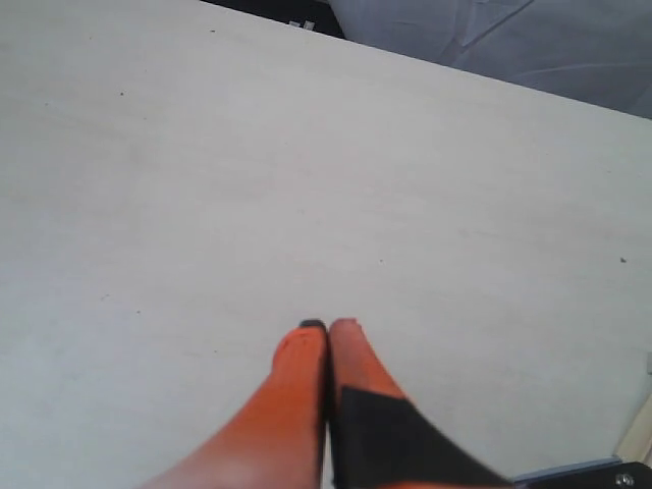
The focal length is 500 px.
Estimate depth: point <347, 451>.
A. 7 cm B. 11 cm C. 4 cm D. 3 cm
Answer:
A
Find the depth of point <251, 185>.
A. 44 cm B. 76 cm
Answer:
A
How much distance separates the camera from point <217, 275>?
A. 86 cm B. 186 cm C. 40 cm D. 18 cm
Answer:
C
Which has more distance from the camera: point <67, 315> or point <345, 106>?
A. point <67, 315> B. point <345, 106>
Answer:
B
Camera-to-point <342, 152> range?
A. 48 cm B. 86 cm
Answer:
A
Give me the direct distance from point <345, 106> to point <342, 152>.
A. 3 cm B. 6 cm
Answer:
B
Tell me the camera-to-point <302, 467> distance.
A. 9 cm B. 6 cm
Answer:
B
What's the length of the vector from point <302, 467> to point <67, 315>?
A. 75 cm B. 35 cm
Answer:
B
